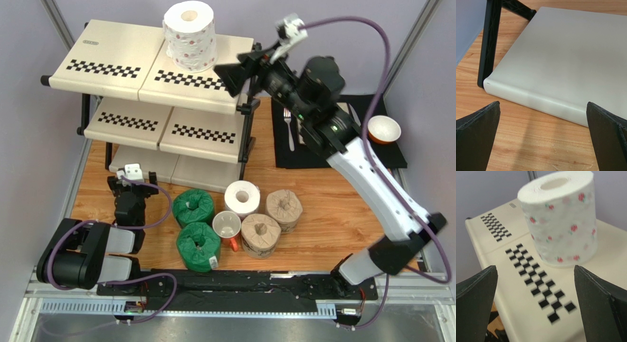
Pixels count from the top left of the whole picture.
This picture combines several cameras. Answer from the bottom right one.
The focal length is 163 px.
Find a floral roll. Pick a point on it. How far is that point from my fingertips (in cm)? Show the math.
Where the fingertips would meet: pixel (534, 269), depth ≈ 14.9 cm
Floral roll: pixel (562, 220), depth ≈ 21.1 cm
Forward = object depth − fingertip depth = 21.1 − 14.9 = 6.2 cm
Right of the fingertips ≈ 3.5 cm
Down from the fingertips ≈ -5.5 cm
Total distance = √(forward² + right² + down²) = √(6.2² + 3.5² + (-5.5)²) = 9.0 cm
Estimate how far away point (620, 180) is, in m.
0.475
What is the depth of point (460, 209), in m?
0.643
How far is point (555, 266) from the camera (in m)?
0.266
